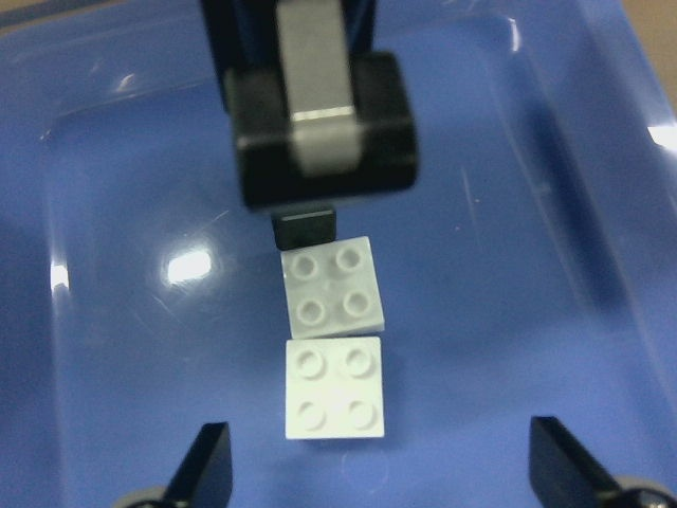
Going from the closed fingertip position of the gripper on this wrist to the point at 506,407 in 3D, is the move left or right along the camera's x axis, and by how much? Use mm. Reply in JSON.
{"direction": "right", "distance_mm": 49}

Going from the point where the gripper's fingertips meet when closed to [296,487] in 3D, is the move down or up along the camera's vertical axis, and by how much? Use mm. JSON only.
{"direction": "down", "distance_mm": 28}

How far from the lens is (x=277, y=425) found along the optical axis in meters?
0.188

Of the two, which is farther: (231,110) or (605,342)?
(605,342)

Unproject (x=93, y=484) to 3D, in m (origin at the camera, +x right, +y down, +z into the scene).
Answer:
(-0.097, 0.090, 0.188)

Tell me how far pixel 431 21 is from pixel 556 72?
0.210ft

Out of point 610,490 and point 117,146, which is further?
point 117,146

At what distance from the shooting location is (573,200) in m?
0.198

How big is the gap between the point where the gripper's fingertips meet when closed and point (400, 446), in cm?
2.8

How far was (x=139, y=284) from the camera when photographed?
0.679 feet

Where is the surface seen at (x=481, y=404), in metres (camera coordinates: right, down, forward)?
(0.051, 0.058, 0.184)

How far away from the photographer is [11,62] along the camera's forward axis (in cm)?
21.2

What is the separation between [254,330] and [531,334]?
0.109 meters

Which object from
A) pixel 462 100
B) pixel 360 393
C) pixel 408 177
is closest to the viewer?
pixel 408 177

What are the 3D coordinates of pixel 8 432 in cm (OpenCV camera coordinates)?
(-12.1, 6.5, 17.4)

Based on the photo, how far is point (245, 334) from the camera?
0.198 metres

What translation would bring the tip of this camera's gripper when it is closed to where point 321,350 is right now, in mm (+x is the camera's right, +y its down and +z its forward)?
(-19, -25, 11)

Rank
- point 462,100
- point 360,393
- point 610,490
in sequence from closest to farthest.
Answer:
1. point 610,490
2. point 360,393
3. point 462,100

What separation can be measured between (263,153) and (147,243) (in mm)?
149

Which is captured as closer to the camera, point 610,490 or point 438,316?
point 610,490

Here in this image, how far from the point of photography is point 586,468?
4.56 inches

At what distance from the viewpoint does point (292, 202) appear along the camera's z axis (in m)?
0.087

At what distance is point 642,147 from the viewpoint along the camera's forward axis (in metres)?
0.171

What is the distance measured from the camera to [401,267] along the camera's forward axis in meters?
0.200

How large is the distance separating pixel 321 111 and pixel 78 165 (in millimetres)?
185

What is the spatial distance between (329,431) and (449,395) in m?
0.050

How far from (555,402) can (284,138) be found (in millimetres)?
153
